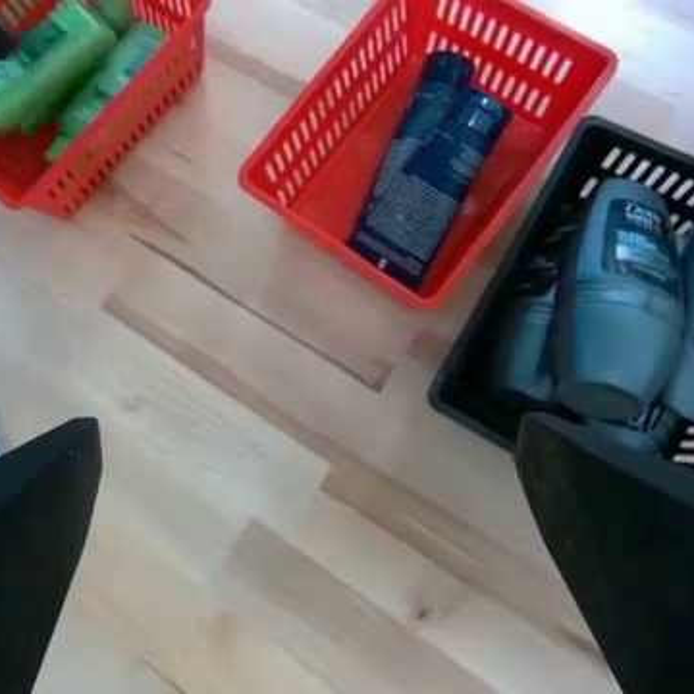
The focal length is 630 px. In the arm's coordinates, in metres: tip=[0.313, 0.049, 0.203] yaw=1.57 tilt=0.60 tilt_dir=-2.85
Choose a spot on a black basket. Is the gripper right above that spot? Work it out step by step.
Black basket: pixel (471, 394)
Where the gripper would land: (366, 469)
Error right in the image ≈ 0.051 m
Error up in the image ≈ 0.036 m
Image right, in the arm's axes = (cos(yaw), sin(yaw)) = (cos(1.57), sin(1.57)) = (0.001, 1.000)
Image up, in the arm's axes = (-sin(yaw), cos(yaw)) = (-1.000, 0.001)
Move = error right × image right + error up × image up = 0.051 × (0.001, 1.000) + 0.036 × (-1.000, 0.001) = (-0.036, 0.051) m
New position = tip + move = (0.313, 0.049) + (-0.036, 0.051) = (0.277, 0.100) m
Length of the move = √((-0.036)² + 0.051²) = 0.062 m
Lined up (within 0.02 m)? 0.062 ≥ 0.02, so no
